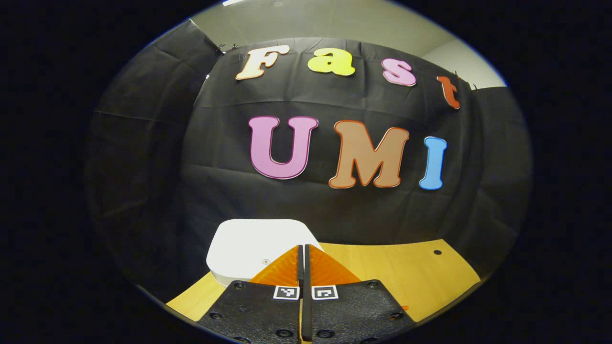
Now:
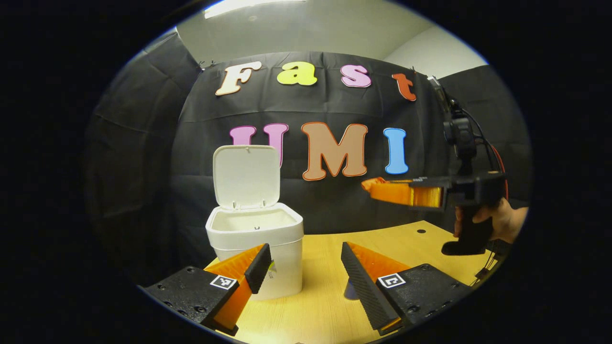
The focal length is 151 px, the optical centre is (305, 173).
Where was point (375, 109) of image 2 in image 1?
[418, 113]
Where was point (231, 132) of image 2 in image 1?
[251, 122]
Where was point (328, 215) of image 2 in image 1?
[349, 226]
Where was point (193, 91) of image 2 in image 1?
[212, 75]
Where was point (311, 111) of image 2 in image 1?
[346, 106]
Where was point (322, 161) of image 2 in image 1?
[354, 168]
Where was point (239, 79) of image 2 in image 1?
[263, 63]
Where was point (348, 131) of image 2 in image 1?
[388, 135]
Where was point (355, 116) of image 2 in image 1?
[397, 119]
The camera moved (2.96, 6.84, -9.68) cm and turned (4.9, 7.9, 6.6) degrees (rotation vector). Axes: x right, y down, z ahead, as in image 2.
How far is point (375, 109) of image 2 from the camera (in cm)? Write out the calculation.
In image 1: (418, 113)
Lens distortion: too large to triangulate
Depth ≈ 65.0 cm
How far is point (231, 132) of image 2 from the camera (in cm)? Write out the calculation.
In image 1: (251, 122)
Lens distortion: too large to triangulate
Depth ≈ 66.9 cm
